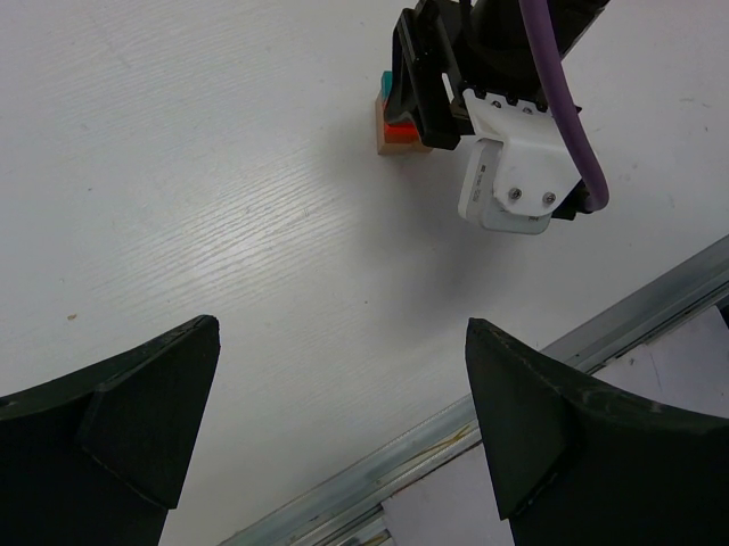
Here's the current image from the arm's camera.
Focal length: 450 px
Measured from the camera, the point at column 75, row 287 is 34.4 cm away.
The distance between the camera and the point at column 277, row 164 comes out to 38.2 cm.
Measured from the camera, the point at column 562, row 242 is 41.8 cm away.
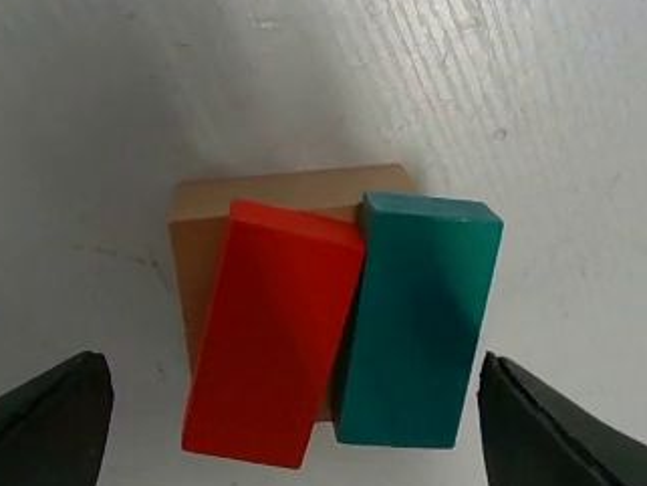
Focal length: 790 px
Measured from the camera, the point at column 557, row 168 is 18.1 cm away.
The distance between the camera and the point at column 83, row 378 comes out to 13.4 cm.
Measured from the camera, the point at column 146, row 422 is 19.5 cm away.
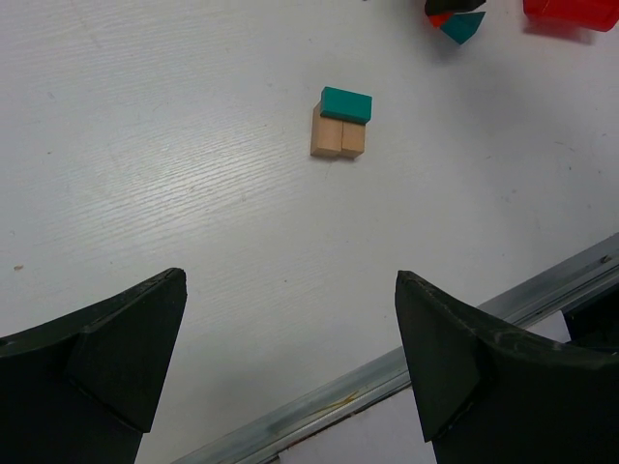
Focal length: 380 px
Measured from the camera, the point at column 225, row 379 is 35.3 cm away.
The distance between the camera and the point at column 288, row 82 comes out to 39.6 cm.
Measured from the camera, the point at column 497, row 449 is 7.5 cm away.
